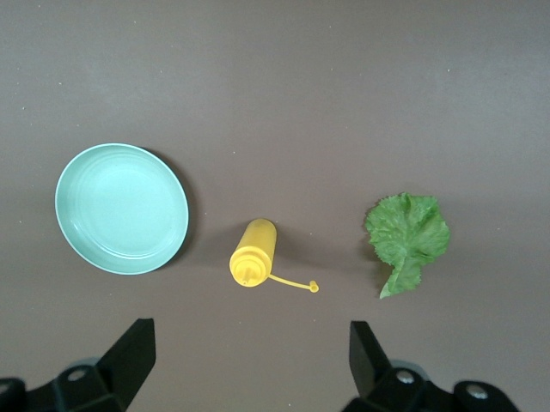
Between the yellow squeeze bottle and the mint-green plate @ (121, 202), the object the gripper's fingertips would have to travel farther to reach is the mint-green plate.
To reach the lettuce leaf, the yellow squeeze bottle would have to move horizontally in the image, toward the right.
